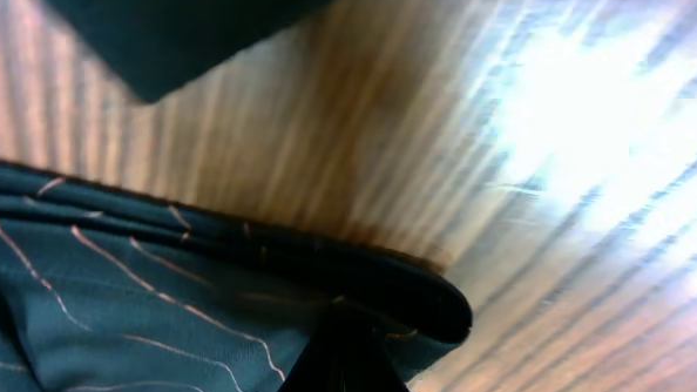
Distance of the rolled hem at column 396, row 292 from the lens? About 0.09 metres
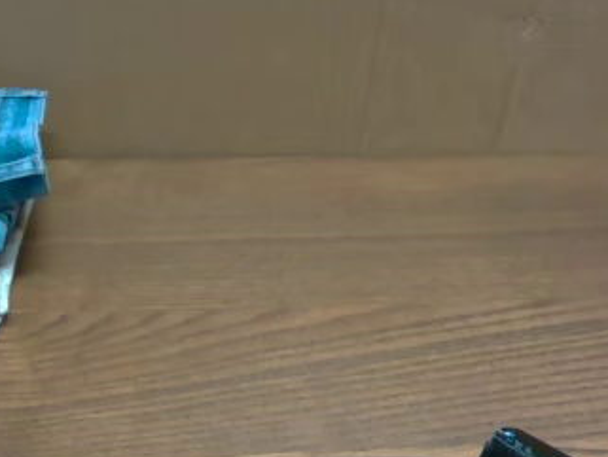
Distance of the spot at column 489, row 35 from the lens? About 0.63 metres
